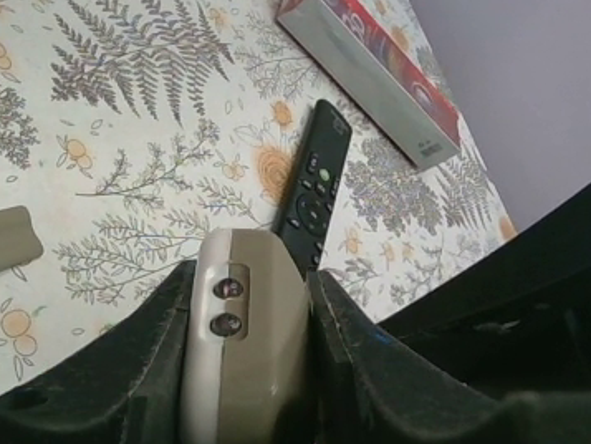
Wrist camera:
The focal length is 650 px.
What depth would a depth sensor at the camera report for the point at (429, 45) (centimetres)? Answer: 73.7 centimetres
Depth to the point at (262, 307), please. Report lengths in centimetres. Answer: 10.6 centimetres
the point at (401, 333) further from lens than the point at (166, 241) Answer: no
